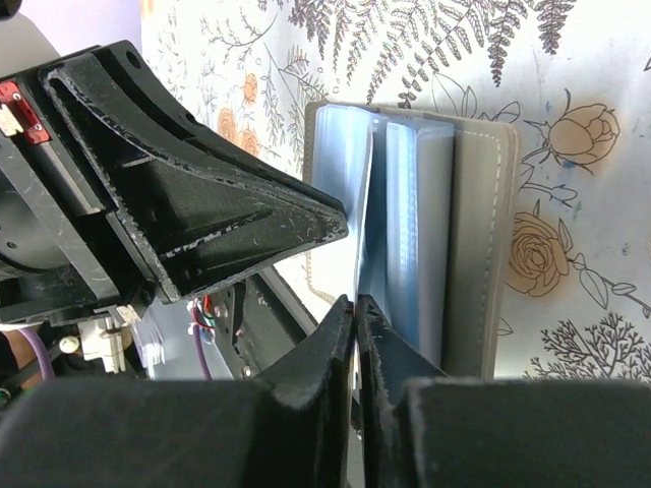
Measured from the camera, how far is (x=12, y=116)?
5.74 inches

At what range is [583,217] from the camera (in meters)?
0.118

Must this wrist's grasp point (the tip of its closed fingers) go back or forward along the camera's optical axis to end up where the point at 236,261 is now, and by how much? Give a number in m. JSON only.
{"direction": "forward", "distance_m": 0.053}

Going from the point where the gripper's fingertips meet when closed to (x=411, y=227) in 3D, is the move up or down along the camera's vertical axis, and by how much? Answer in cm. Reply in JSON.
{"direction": "up", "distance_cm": 2.5}

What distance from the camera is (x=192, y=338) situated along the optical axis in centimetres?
53.0

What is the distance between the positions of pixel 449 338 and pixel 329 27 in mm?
151

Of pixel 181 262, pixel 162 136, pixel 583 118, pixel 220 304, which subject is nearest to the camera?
pixel 583 118

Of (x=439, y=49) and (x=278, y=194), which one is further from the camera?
(x=278, y=194)

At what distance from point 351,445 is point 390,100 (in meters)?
0.138

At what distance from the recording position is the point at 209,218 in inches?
7.51

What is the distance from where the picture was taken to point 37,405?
0.035 metres

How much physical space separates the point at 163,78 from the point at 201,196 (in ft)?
1.082

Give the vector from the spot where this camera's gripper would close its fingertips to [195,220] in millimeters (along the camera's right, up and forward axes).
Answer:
(-65, 30, 42)

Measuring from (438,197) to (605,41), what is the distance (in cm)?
5.9

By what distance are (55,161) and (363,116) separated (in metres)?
0.110

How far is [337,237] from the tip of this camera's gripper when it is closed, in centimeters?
5.6

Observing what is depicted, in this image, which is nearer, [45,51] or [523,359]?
[523,359]

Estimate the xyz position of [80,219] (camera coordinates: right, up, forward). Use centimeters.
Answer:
(-9.1, 0.9, 17.0)

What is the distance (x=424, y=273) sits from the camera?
0.134 metres

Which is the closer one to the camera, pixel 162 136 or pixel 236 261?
pixel 162 136

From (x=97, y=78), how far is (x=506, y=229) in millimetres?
146

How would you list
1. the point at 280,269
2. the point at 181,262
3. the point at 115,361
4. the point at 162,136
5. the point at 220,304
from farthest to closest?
the point at 115,361, the point at 220,304, the point at 280,269, the point at 181,262, the point at 162,136

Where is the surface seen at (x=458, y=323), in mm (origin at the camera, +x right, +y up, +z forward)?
(43, -26, 138)

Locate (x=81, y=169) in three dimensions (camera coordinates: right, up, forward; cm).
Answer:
(-8.5, 2.6, 16.0)

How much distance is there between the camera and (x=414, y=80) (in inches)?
6.52

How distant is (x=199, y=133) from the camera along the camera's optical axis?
192 millimetres

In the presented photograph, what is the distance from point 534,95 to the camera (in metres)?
0.126
